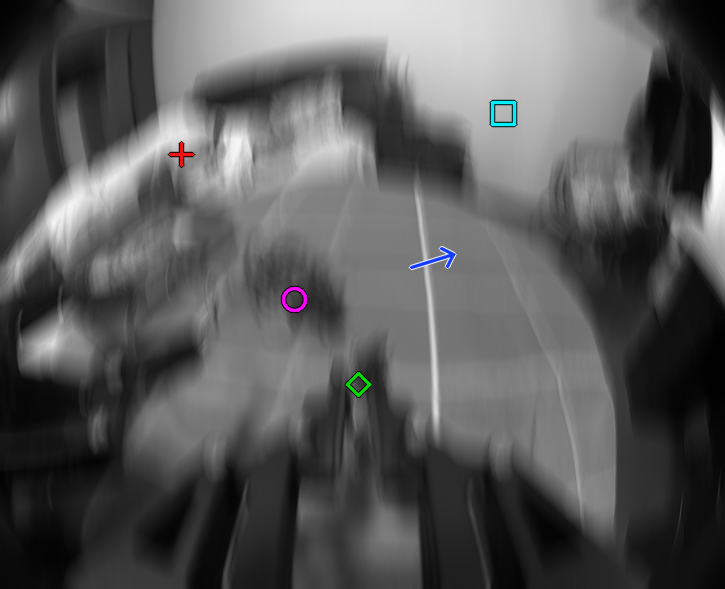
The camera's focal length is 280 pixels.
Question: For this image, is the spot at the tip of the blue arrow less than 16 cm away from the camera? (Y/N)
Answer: N

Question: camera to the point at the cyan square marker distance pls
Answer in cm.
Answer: 128.9

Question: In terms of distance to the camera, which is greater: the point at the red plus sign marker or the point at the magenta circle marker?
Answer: point at the red plus sign marker

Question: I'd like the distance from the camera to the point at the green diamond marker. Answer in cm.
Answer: 10.5

